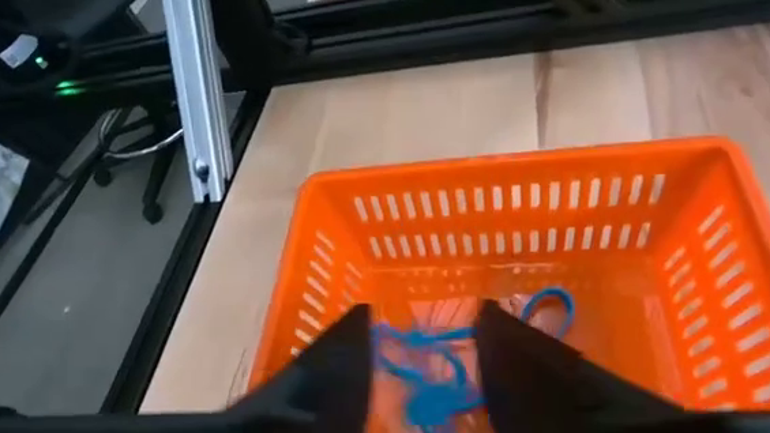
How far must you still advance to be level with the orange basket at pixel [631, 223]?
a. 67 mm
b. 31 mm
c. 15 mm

a.

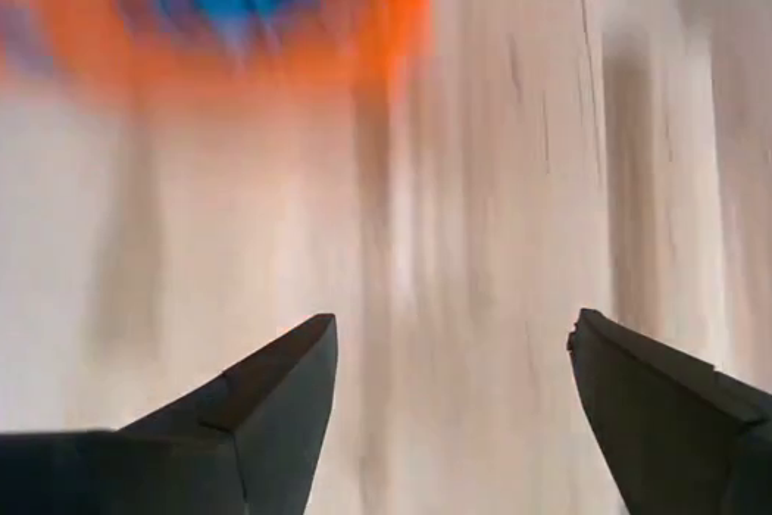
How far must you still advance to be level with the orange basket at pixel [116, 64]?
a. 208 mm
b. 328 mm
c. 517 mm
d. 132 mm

d.

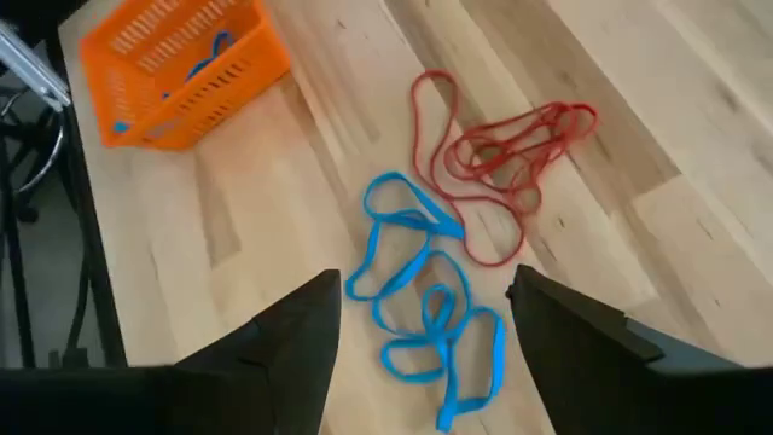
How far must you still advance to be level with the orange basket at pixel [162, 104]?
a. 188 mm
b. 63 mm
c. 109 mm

a.

